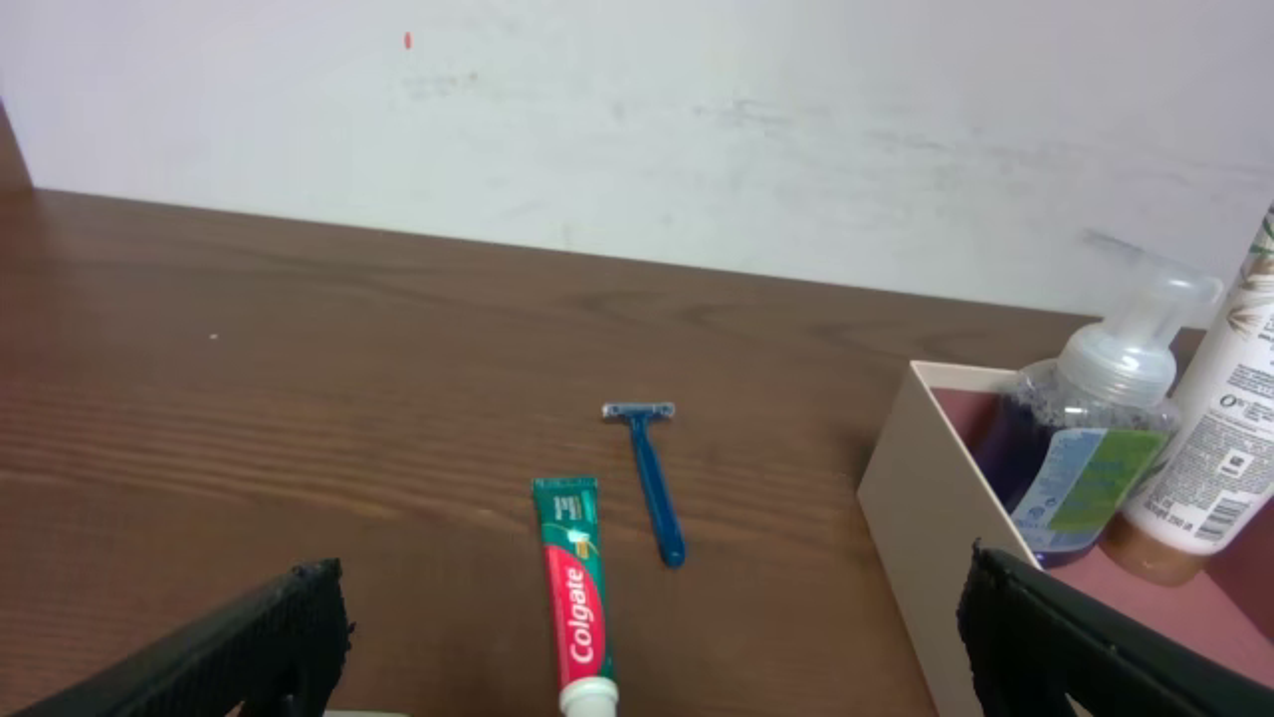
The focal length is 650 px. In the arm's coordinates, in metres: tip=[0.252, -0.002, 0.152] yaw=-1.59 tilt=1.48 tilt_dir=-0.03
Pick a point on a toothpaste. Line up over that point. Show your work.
Toothpaste: at (564, 494)
Spot straight below the gripper: below the image
Gap right in the image ≈ -0.017 m
Gap up in the image ≈ 0.180 m
Image right, in the arm's axes = (cos(yaw), sin(yaw)) = (cos(-1.59), sin(-1.59)) = (-0.019, -1.000)
Image up, in the arm's axes = (-sin(yaw), cos(yaw)) = (1.000, -0.019)
Move = gap right * image right + gap up * image up = -0.017 * (-0.019, -1.000) + 0.180 * (1.000, -0.019) = (0.180, 0.014) m
Target = tip + move = (0.252, -0.002) + (0.180, 0.014) = (0.432, 0.012) m
Length of the move = sqrt(0.180^2 + 0.014^2) = 0.181 m
Already lined up (within 0.02 m)? 0.181 >= 0.02, so no
